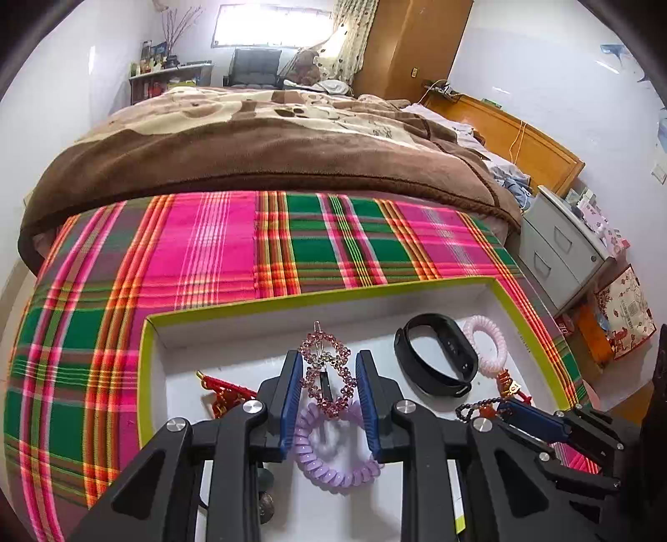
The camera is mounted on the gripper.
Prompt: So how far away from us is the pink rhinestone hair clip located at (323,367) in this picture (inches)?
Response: 5.2in

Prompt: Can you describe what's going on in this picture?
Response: A black gripper reaches over a white tray with a lime green rim that holds small accessories such as coil bands, a black wristband and a sparkly pink piece. The tray rests on a bright plaid cloth. Behind it is a bedroom with a bed under a brown patterned blanket, a wooden headboard and a bright window.

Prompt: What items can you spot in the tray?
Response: There are a purple coil band, a pale pink coil band, a black wristband, a sparkly pink rhinestone piece, some red and gold ornaments and a dark beaded or braided loop.

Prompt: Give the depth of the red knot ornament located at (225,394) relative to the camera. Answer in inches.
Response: 4.5in

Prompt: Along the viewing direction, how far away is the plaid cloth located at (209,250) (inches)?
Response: 7.8in

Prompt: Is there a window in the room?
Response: Yes, there is a bright window on the far wall.

